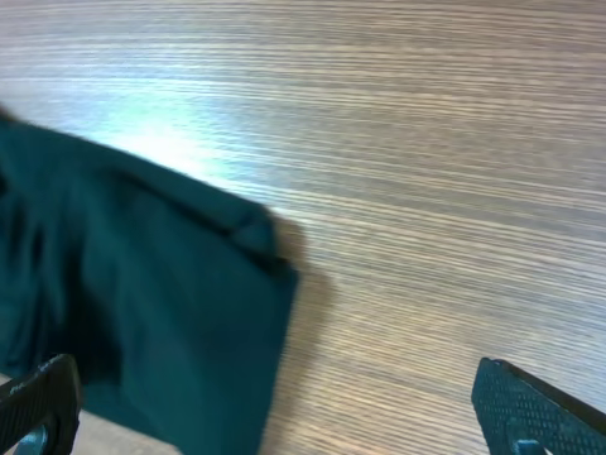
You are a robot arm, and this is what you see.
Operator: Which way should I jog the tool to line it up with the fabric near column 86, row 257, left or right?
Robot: Left
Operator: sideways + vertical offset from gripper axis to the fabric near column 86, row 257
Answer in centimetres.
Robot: 13.2 cm left; 5.9 cm down
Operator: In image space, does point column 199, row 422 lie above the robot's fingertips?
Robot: No
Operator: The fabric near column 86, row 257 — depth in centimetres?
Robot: 26.8 cm
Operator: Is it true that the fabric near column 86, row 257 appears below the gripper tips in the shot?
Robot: No
